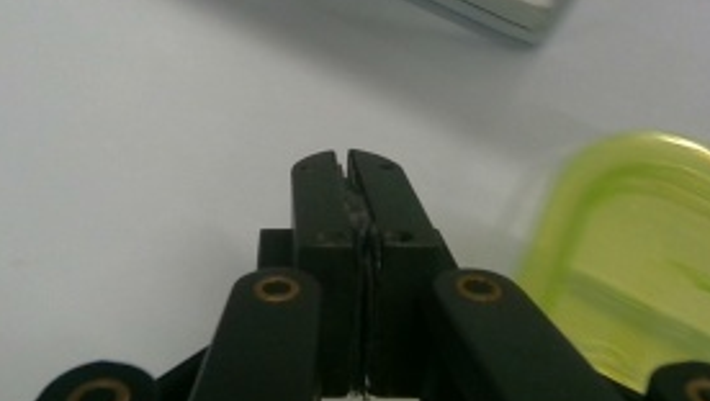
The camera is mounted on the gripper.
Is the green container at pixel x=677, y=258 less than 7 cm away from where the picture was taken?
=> no
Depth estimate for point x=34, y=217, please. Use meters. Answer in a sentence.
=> Point x=34, y=217 sits 0.147 m from the camera.
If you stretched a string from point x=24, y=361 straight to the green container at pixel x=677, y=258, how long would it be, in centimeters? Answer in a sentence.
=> Going straight from point x=24, y=361 to the green container at pixel x=677, y=258 covers 17.1 cm.
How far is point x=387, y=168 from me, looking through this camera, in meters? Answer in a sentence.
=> From the viewpoint of this photo, point x=387, y=168 is 0.105 m away.
